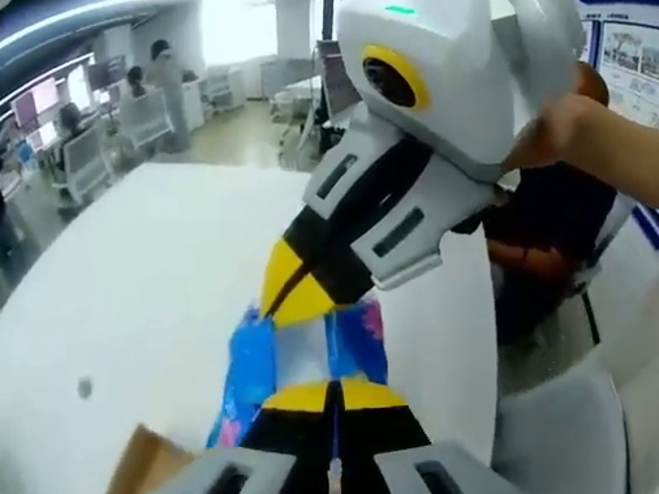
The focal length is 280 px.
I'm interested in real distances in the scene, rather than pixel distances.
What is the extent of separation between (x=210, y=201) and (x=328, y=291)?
2.003ft

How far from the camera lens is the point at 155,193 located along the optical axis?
2.285 ft

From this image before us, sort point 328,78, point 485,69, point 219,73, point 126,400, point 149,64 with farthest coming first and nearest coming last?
point 219,73 → point 149,64 → point 328,78 → point 126,400 → point 485,69

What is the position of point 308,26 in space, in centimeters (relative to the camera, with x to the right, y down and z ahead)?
(-38.5, -372.4, 354.6)

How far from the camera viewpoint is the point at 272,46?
3817mm

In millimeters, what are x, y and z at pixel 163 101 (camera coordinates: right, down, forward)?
(-1915, -1695, 2423)

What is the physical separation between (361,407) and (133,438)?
0.329 metres

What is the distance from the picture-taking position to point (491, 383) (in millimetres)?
303

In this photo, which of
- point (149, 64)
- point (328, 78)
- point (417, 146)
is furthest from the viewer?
point (149, 64)

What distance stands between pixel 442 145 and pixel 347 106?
77.5 cm

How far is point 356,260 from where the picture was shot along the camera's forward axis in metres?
0.123

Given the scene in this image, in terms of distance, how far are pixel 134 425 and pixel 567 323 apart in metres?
1.875

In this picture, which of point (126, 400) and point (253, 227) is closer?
point (126, 400)

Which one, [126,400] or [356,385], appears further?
[126,400]

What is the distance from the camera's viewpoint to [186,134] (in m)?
3.058

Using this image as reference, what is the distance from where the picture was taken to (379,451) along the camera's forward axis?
0.176 ft

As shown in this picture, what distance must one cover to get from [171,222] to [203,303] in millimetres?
287

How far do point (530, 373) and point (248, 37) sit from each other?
5688mm

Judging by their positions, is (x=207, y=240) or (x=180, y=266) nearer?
(x=180, y=266)

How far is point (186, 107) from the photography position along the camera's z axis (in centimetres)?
319.1

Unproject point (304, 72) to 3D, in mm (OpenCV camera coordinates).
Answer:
(-443, -2957, 3981)

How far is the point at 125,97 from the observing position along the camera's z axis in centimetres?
222.7

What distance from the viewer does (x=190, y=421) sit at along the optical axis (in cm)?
27.2
